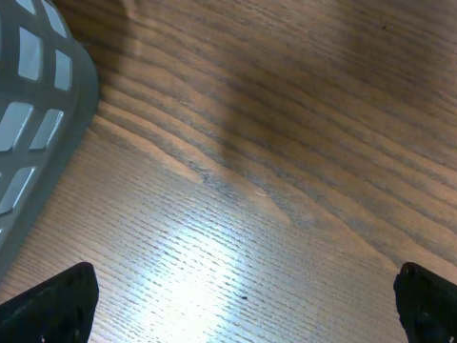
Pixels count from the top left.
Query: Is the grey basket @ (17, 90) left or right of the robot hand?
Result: left
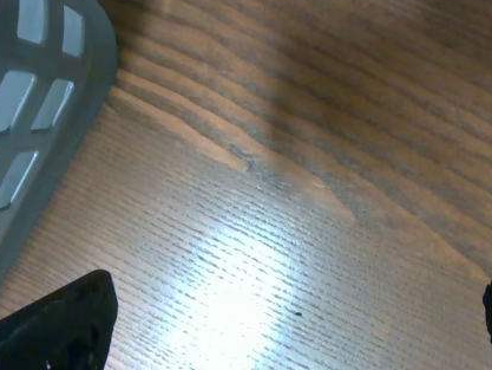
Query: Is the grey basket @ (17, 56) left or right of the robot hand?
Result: left
